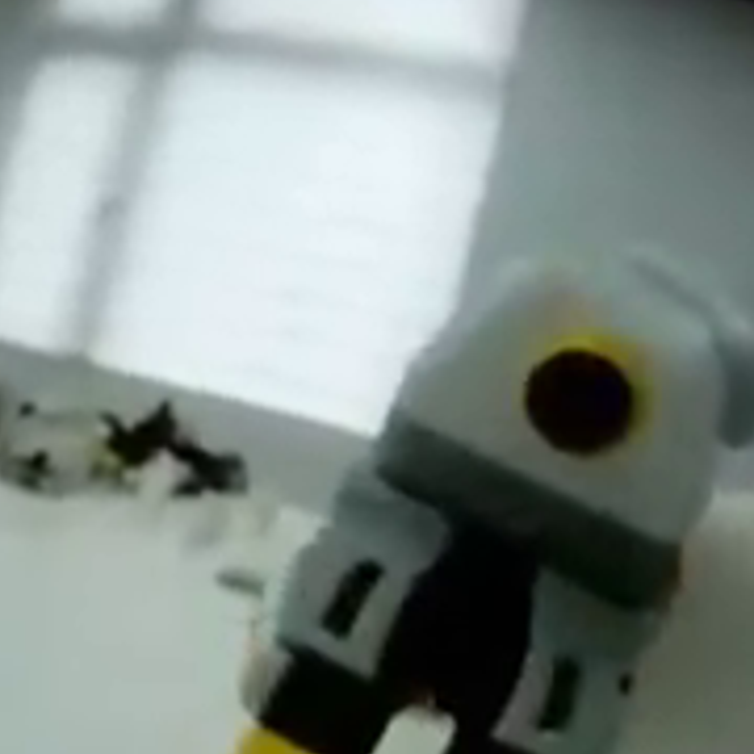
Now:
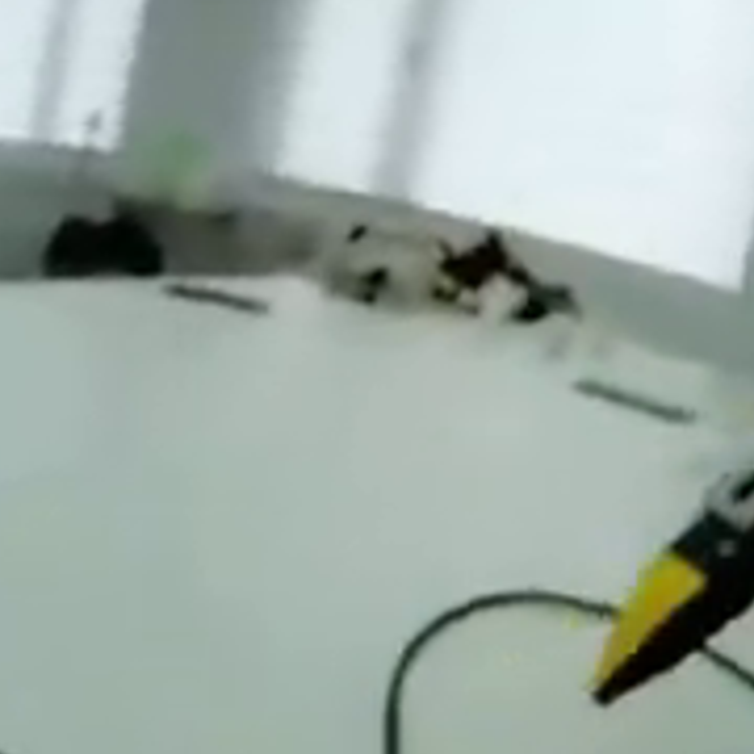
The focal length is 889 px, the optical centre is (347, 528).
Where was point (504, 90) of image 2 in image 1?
[194, 247]
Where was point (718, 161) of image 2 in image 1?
[401, 317]
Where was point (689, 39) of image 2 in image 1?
[379, 195]
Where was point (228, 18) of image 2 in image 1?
out of view
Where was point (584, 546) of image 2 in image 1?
out of view
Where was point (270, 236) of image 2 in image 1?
out of view
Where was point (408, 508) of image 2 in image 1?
out of view
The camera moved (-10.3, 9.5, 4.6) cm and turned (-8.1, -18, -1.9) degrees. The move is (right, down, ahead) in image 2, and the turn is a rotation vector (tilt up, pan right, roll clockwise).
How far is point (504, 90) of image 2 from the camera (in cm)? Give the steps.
In image 1: (194, 247)
Lens distortion: too large to triangulate
Estimated depth ≈ 236.8 cm
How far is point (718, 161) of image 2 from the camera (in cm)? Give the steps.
In image 1: (401, 317)
Lens distortion: too large to triangulate
Estimated depth ≈ 214.6 cm
